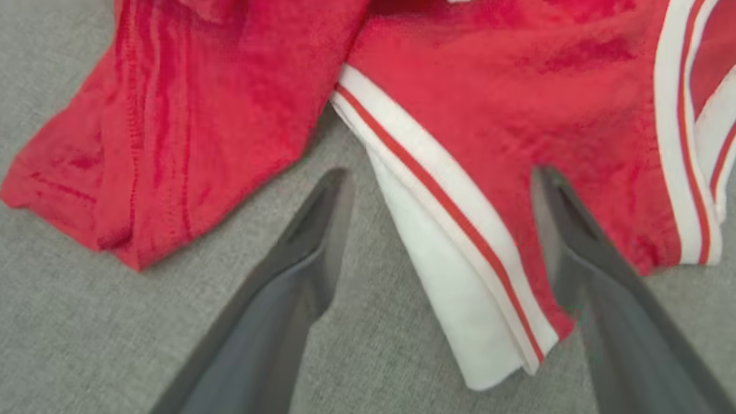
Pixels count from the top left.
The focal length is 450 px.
Q1. depth from camera for the spot at pixel 205,11
(in centimeters) Reply in plain English.
A1. 16.1 cm.

Q2. camera to the spot at pixel 724,358 distance pls
(in centimeters) Reply in plain English.
A2. Depth: 15.2 cm.

Q3. How much extra depth does the spot at pixel 7,322 have over the spot at pixel 562,285? (in centimeters) Reply in plain English.
A3. The spot at pixel 7,322 is 10.6 cm farther back.

Q4. Of the spot at pixel 643,232 and the spot at pixel 4,400, which has the smaller depth? Reply in plain English.
A4. Going with the spot at pixel 643,232.

